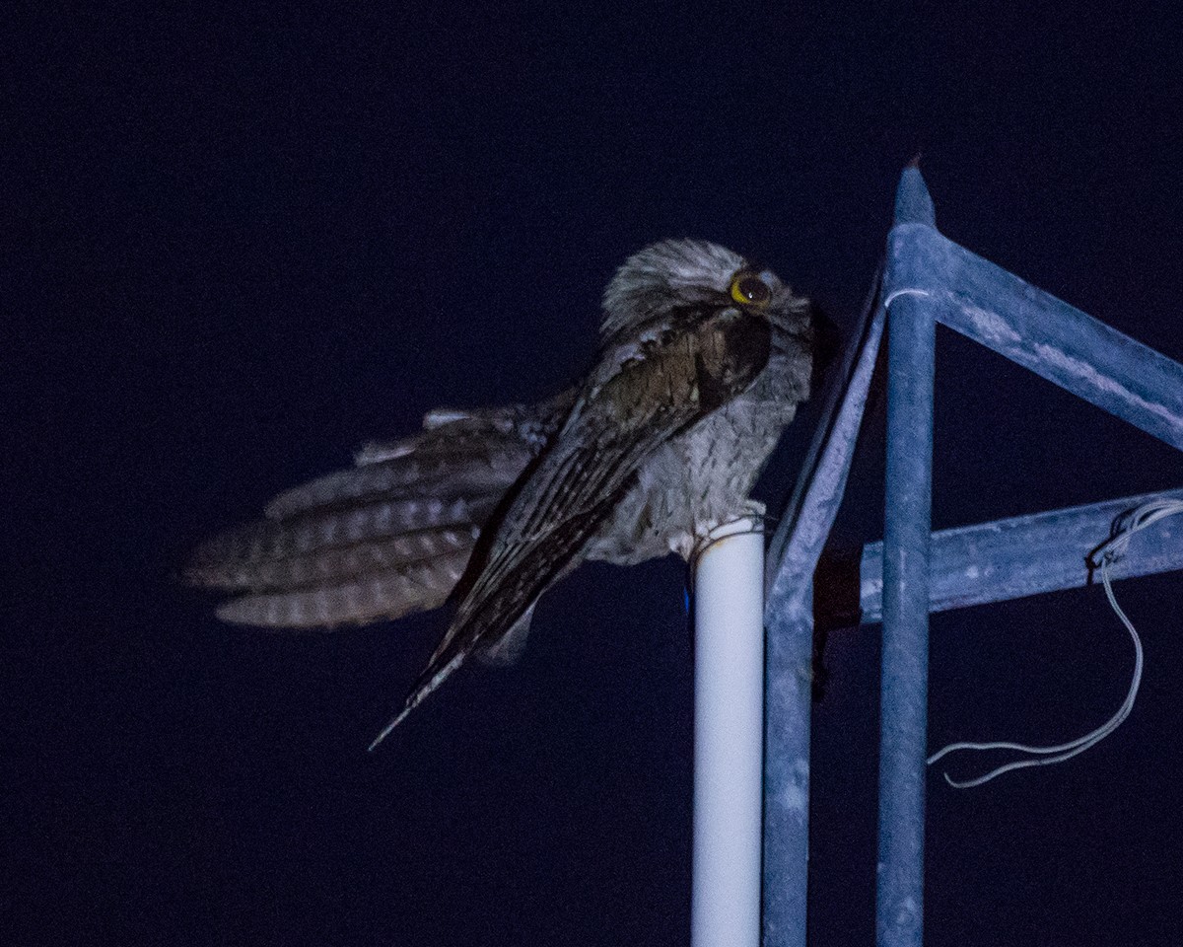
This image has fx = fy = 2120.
the thin white wire at (x=1126, y=706) z distance from camera: 944 mm
the perched bird z distance from camera: 1095 mm
pixel (x=904, y=338) z distance from camera: 886 mm
